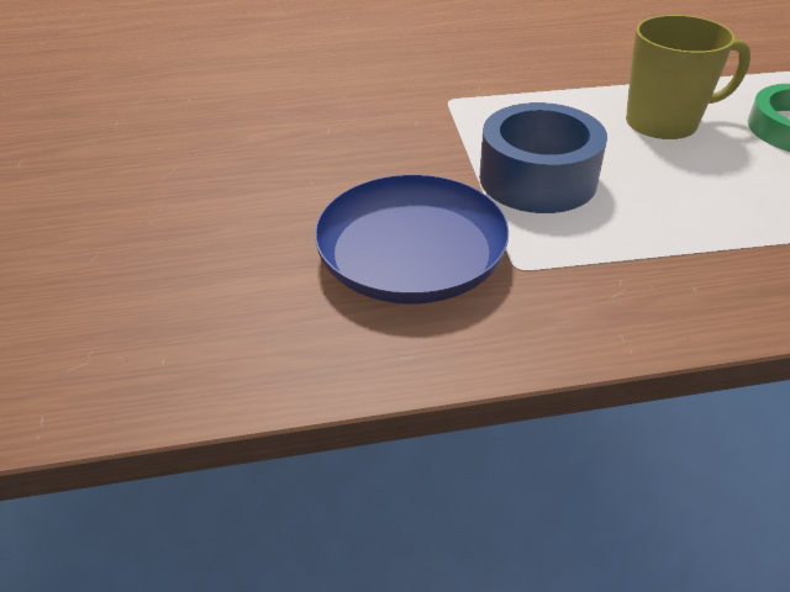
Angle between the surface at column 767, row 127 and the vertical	0 degrees
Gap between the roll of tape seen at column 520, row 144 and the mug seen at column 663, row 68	3.1 inches
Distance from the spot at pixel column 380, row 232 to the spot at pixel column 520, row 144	6.8 inches
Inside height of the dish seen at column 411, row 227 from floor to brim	0.9 inches
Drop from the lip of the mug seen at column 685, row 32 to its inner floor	3.5 inches
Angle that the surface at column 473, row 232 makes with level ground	2 degrees
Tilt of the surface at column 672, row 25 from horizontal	87 degrees
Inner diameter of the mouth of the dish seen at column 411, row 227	5.8 inches
